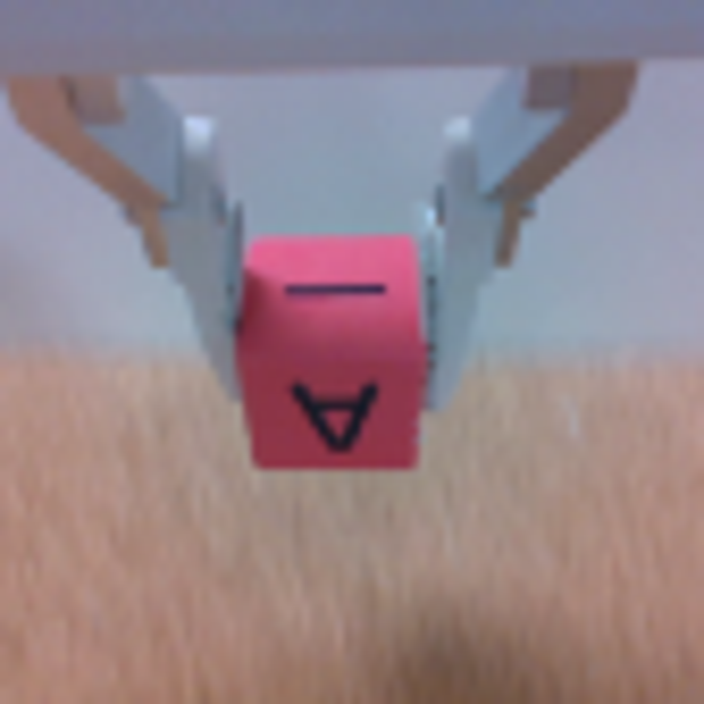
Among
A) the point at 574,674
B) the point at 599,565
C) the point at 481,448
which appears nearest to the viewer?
the point at 574,674

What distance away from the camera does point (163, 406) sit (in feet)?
1.199

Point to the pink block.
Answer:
(339, 364)

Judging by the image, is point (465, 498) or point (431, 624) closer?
point (431, 624)

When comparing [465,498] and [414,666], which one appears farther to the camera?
[465,498]

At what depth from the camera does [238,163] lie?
0.361m

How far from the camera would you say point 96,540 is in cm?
31.0

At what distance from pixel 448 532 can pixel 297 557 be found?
52mm

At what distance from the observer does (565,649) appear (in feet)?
0.876

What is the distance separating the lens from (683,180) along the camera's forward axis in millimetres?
344

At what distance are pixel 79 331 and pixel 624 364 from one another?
0.237 m

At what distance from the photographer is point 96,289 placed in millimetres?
380

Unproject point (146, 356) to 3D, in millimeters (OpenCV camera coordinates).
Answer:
(-94, 1, 390)

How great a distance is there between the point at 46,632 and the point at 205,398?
117 millimetres

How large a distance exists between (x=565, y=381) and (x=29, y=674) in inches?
8.95

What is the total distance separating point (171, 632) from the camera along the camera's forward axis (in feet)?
0.912

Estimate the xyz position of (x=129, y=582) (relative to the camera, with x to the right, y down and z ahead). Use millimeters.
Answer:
(-76, 76, 294)

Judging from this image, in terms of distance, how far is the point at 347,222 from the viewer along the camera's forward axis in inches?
14.54
